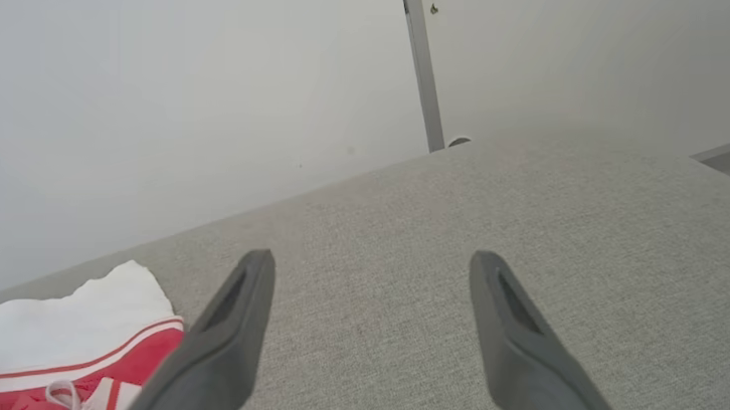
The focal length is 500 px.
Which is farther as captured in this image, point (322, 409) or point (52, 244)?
point (52, 244)

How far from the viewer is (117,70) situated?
492mm

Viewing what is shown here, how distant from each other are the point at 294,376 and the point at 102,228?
1.321 ft

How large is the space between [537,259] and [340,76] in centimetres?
34.4

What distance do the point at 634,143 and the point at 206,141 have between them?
16.66 inches

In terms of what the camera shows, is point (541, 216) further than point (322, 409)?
Yes

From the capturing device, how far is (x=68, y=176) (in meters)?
0.524

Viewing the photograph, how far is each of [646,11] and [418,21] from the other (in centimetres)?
34.8

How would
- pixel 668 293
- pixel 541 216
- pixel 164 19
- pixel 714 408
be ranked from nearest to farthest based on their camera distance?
pixel 714 408, pixel 668 293, pixel 541 216, pixel 164 19

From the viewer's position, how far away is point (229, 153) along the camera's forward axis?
56.2cm

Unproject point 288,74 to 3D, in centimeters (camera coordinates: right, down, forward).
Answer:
(-8.5, -14.4, 54.3)

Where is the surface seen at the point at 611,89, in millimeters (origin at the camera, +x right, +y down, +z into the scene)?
(362, -169, 719)

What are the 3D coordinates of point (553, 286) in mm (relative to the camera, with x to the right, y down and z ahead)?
(103, 45, 275)

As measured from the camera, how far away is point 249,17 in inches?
19.84

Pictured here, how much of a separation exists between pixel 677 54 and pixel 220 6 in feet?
2.149

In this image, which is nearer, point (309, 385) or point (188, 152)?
point (309, 385)

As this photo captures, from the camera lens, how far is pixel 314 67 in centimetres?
54.6

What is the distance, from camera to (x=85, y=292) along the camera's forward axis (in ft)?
1.185

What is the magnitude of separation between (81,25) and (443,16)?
401mm

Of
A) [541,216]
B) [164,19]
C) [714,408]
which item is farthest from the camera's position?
[164,19]

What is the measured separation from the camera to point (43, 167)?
51.2cm

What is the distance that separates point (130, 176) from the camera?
54.2 centimetres

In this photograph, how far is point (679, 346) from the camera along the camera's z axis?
0.231 m
